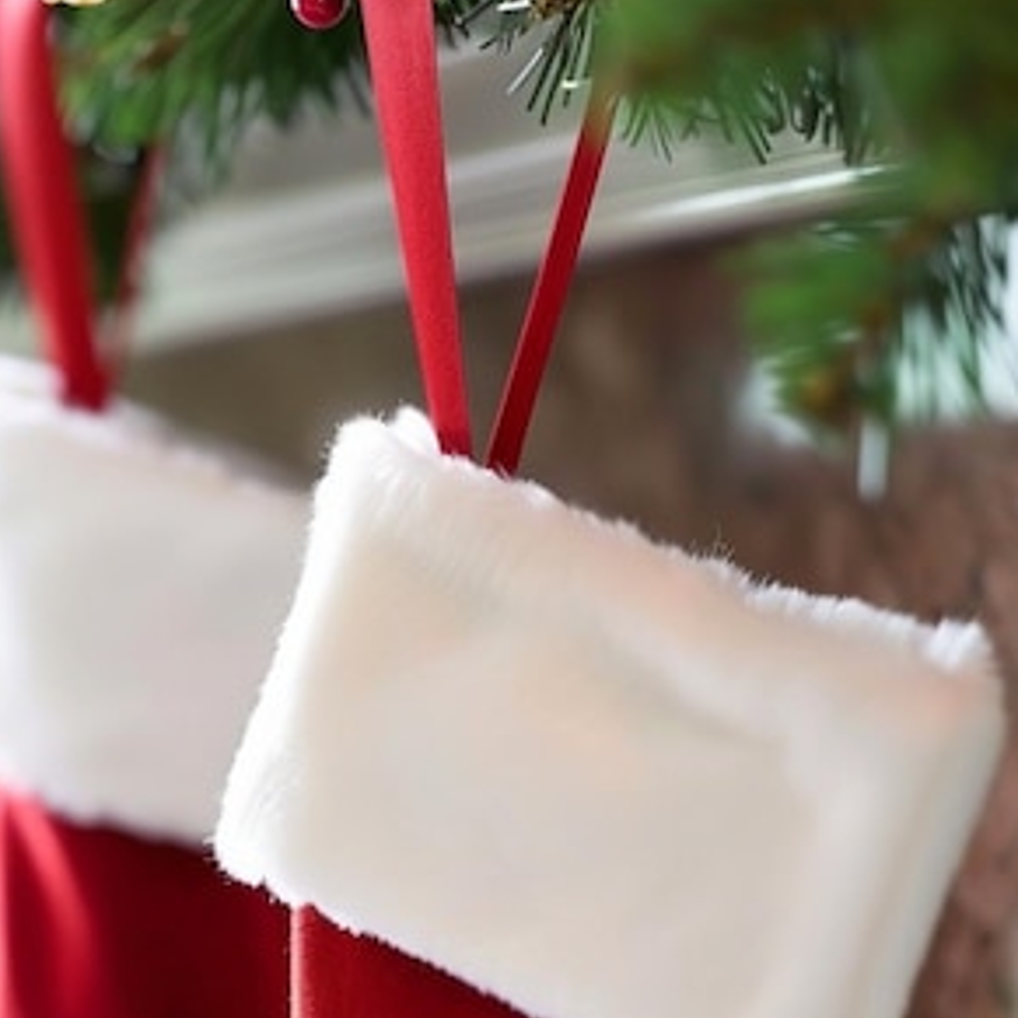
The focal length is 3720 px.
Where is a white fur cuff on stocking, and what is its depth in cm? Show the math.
Location: (610, 774)
Endpoints: (288, 620), (932, 928)
Size in the image = sqrt((932 - 288)^2 + (928 - 620)^2) = 714 px
Real size ≈ 16.3 cm
Distance from the camera = focal length * real size / size in the image = 3720 * 16.3 / 714 = 84.9 cm
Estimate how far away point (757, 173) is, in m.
0.94
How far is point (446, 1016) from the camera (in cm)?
88.5
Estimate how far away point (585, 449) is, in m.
1.09
